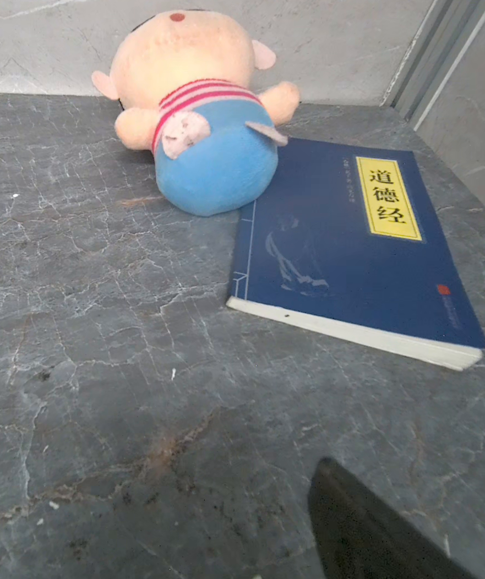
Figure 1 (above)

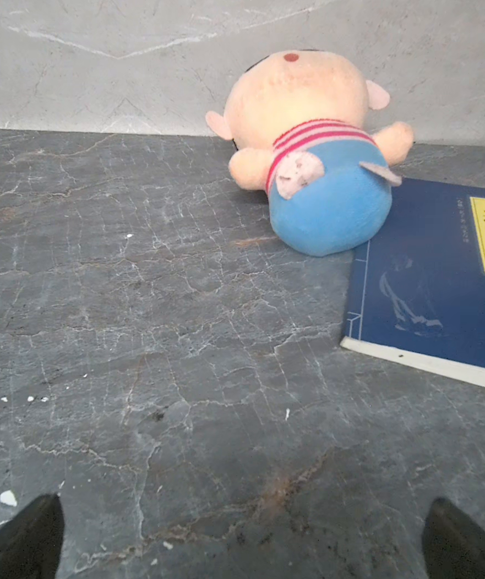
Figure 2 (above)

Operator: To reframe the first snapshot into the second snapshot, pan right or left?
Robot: left
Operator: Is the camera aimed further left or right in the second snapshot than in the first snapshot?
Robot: left
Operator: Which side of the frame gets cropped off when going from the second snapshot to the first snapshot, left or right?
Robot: left
